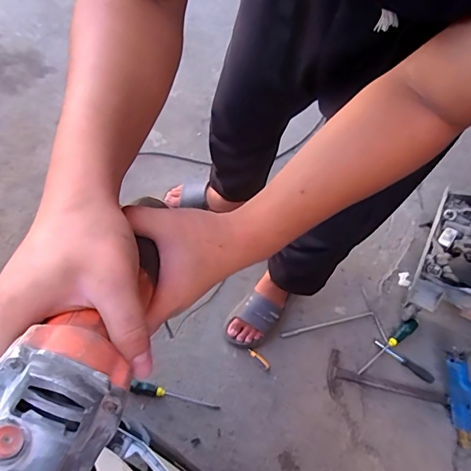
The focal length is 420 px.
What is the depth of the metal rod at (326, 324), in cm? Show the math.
Edges: (280, 336), (372, 312)
Real span parallel to the image plane ≈ 26.3 cm
Apparent span = √((372 - 280)² + (336 - 312)²) = 95 px
Depth = focal length · real span / apparent span = 420 · 26.3 / 95 = 116.3 cm
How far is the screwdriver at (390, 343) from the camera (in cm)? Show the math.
Edges: (357, 372), (417, 321)
Real span parallel to the image plane ≈ 21.1 cm
Apparent span = √((417 - 357)² + (372 - 321)²) = 79 px
Depth = focal length · real span / apparent span = 420 · 21.1 / 79 = 112.2 cm
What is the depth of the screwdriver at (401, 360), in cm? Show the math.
Edges: (374, 339), (433, 381)
Real span parallel to the image plane ≈ 19.4 cm
Apparent span = √((433 - 374)² + (381 - 339)²) = 72 px
Depth = focal length · real span / apparent span = 420 · 19.4 / 72 = 113.2 cm
